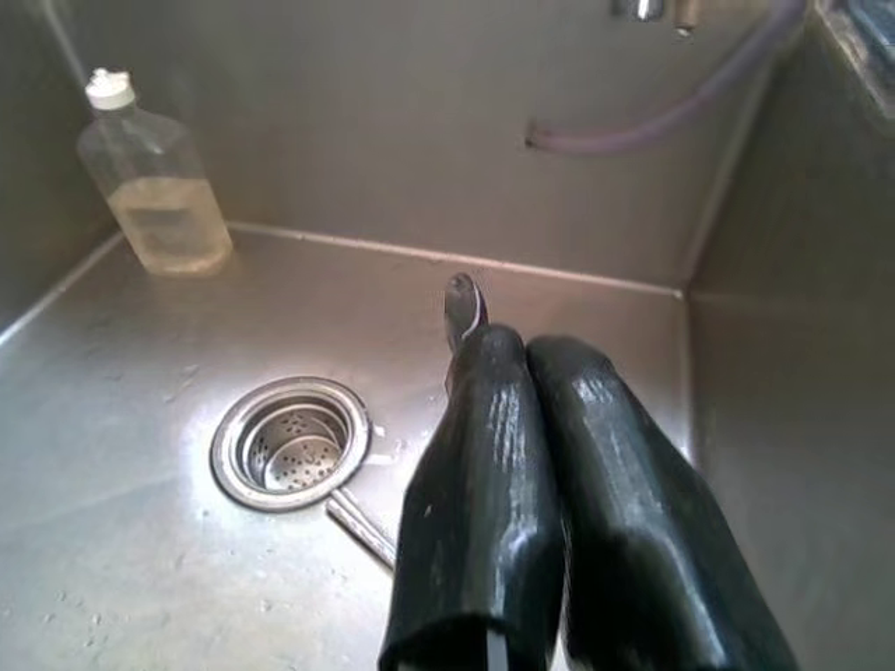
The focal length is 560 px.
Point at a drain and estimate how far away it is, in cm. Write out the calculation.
Position in the image: (290, 441)
Edges: (214, 474), (366, 413)
Apparent span = sqrt((366 - 214)**2 + (474 - 413)**2) = 164 px
Real span ~ 10.3 cm
Distance from the camera = focal length * real span / apparent span = 560 * 10.3 / 164 = 35.2 cm
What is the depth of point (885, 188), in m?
0.212
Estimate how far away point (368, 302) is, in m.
0.460
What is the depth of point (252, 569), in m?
0.310
